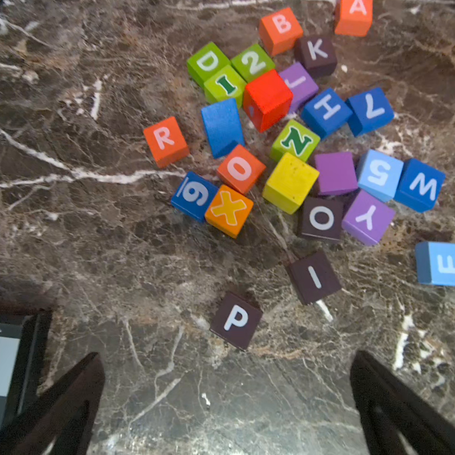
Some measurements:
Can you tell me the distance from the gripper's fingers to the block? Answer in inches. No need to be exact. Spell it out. eleven inches
